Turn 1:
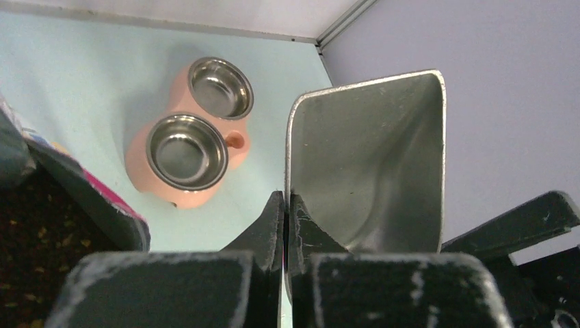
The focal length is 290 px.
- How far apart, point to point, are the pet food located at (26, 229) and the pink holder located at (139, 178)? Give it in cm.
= 16.9
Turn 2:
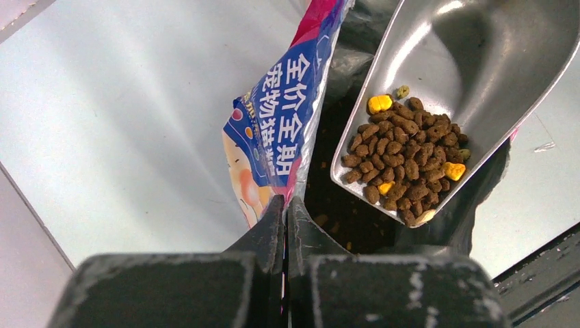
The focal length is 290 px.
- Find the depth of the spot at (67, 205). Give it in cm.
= 44.1
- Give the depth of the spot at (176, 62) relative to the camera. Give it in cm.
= 42.9
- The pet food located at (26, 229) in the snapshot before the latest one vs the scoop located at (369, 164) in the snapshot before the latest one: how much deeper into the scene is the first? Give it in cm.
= 12.8
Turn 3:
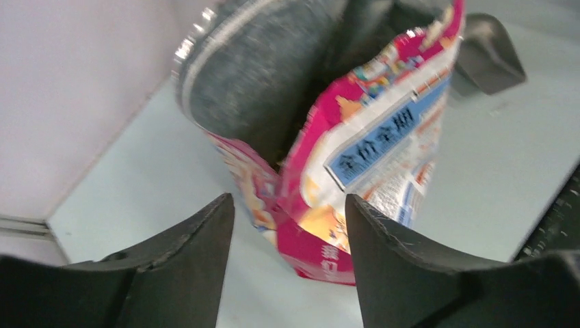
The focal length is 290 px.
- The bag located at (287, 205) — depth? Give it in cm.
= 20.5
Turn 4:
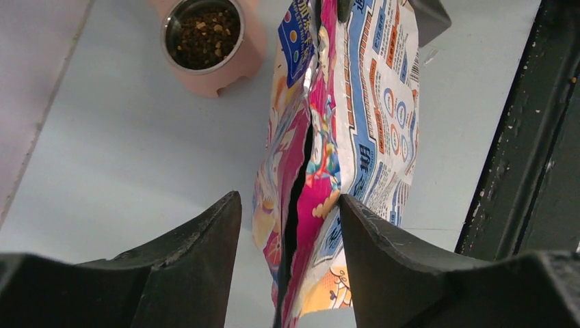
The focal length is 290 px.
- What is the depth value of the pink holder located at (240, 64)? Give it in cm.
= 43.1
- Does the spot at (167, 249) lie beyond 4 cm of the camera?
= yes
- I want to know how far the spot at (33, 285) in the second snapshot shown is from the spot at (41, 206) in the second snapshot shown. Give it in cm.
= 11.3
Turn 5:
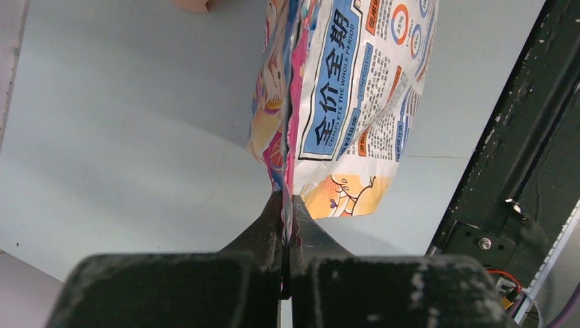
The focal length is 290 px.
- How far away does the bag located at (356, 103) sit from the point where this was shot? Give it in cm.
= 16.5
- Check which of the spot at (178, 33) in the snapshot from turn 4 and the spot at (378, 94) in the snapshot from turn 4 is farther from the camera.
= spot at (178, 33) in the snapshot from turn 4
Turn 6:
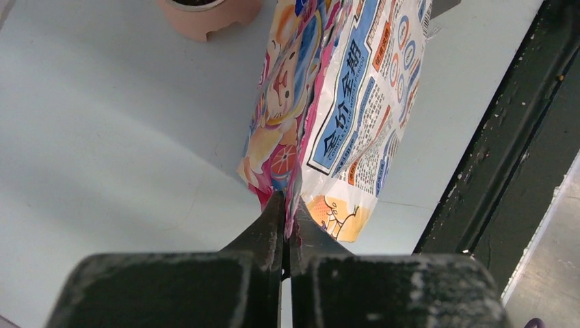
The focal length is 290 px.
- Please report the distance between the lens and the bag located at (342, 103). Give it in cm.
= 15.5
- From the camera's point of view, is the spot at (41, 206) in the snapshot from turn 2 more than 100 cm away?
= no
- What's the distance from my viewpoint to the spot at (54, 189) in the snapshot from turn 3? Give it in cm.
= 63.1
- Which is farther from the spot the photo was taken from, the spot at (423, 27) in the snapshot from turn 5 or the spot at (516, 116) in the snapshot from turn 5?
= spot at (516, 116) in the snapshot from turn 5
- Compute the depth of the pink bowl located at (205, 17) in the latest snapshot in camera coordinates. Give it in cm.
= 38.9
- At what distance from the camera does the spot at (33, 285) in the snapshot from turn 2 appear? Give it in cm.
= 41.8
